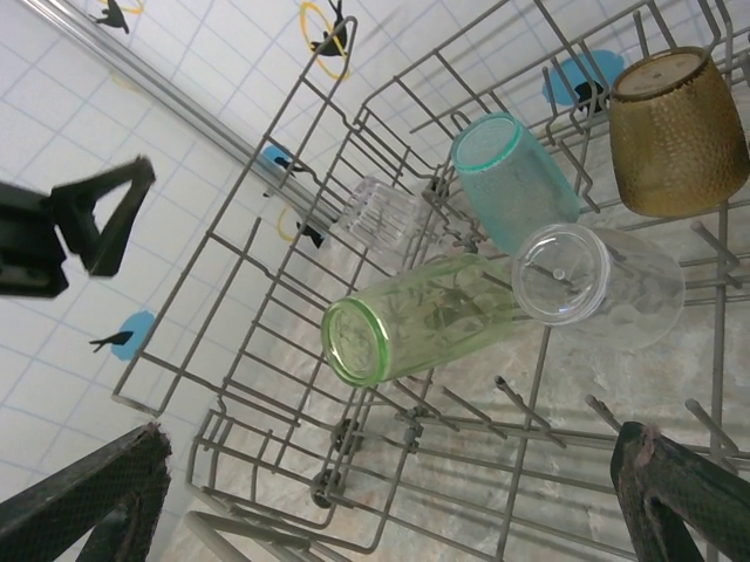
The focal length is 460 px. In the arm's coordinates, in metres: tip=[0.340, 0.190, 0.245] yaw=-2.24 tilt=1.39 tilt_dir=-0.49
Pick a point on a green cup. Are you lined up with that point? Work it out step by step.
Green cup: at (416, 319)
Going straight down, the gripper lands: below the picture
Offset right in the picture ≈ -0.076 m
Offset up in the picture ≈ 0.163 m
Picture right, in the arm's axes = (cos(yaw), sin(yaw)) = (cos(-2.24), sin(-2.24)) = (-0.620, -0.784)
Picture up, in the arm's axes = (-sin(yaw), cos(yaw)) = (0.784, -0.620)
Move = offset right × picture right + offset up × picture up = -0.076 × (-0.620, -0.784) + 0.163 × (0.784, -0.620) = (0.175, -0.041) m
Goal = tip + move = (0.340, 0.190) + (0.175, -0.041) = (0.515, 0.149) m
Distance to move = √(0.175² + (-0.041)²) = 0.180 m
Lined up (within 0.02 m)? 0.180 ≥ 0.02, so no
